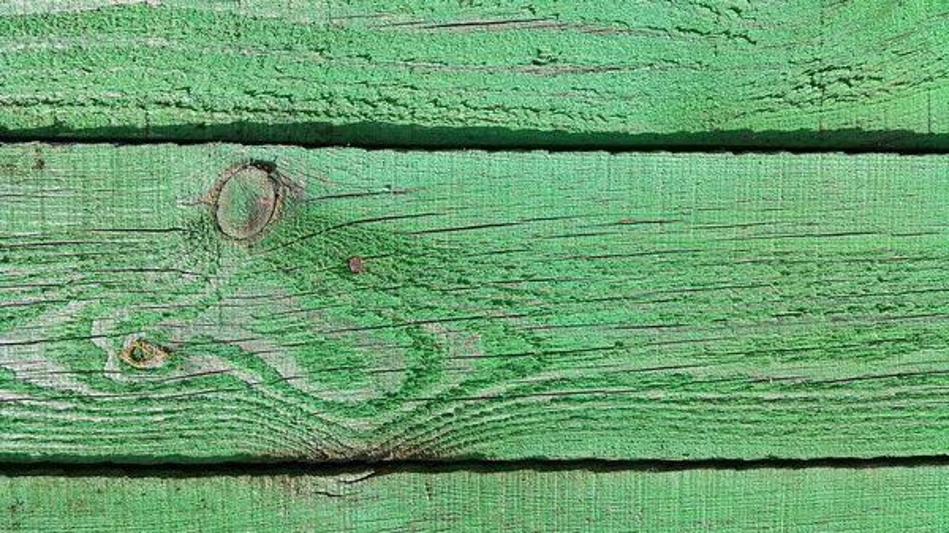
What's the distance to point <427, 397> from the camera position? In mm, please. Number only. 484
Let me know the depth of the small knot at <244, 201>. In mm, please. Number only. 471
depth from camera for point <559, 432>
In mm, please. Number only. 490
